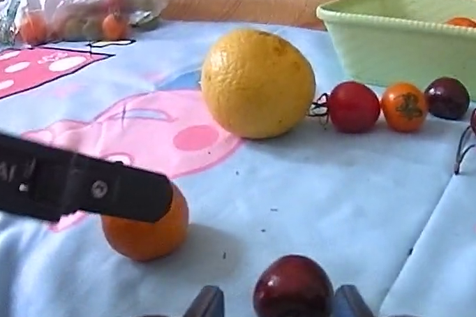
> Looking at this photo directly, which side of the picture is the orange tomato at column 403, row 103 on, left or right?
right
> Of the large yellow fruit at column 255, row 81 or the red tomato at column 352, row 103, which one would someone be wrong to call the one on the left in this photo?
the red tomato
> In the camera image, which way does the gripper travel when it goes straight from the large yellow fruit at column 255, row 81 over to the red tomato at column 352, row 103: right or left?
right
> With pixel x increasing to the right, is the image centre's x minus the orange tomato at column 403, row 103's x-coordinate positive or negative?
negative
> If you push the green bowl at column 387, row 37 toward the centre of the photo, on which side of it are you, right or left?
right
